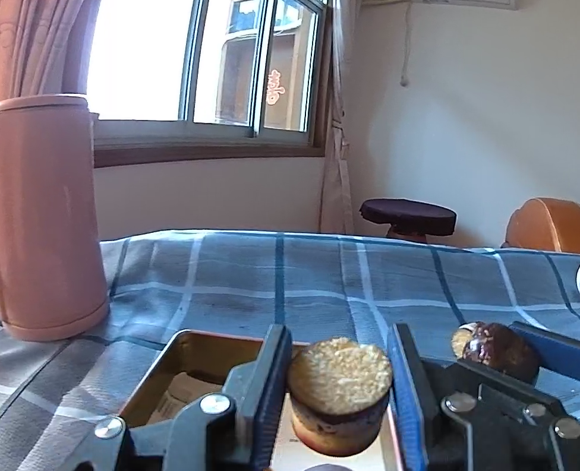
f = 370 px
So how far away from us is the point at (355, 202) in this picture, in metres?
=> The camera sees the point at (355, 202) at a depth of 2.75 metres.
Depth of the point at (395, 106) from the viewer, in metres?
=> In camera coordinates, the point at (395, 106) has a depth of 2.46 metres.
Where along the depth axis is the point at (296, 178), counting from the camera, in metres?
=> The picture puts the point at (296, 178) at a depth of 2.23 metres.
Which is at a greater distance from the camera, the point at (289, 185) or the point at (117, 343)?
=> Given the point at (289, 185) and the point at (117, 343), the farther one from the lens is the point at (289, 185).
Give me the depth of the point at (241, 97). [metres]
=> Judging by eye, the point at (241, 97) is 1.81 metres from the camera.
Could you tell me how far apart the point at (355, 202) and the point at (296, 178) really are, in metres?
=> Between the point at (355, 202) and the point at (296, 178), the distance is 0.70 metres.
